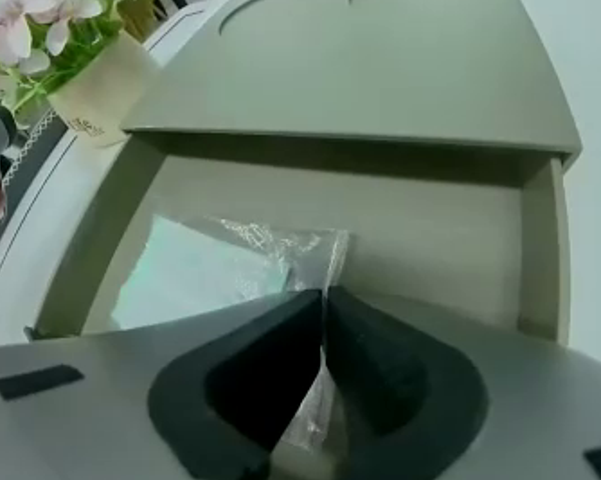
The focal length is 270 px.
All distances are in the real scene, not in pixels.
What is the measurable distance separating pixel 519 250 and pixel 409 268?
0.048 m

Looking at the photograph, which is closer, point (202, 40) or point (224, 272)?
point (224, 272)

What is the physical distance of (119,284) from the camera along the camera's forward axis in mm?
163

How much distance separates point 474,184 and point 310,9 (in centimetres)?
15.1

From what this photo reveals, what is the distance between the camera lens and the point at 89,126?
0.695ft

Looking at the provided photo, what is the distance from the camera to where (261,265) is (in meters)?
0.135

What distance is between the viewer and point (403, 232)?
0.119 metres

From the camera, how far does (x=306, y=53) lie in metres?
0.120

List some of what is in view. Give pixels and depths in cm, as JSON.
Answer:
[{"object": "small package", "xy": [206, 266], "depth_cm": 14.5}]

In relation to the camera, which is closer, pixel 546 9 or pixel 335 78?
pixel 335 78

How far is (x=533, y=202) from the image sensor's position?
0.090 meters

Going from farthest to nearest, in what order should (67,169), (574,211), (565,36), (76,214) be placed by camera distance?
(67,169) > (76,214) > (565,36) > (574,211)

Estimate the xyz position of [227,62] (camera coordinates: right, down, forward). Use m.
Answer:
(-0.048, -0.106, 0.141)

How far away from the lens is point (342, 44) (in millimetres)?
114

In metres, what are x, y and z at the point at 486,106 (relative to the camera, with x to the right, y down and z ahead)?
(0.067, -0.044, 0.077)

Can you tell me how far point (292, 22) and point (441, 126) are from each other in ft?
0.419

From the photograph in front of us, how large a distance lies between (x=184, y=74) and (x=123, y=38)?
0.373 ft

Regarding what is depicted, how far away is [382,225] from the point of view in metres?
0.123
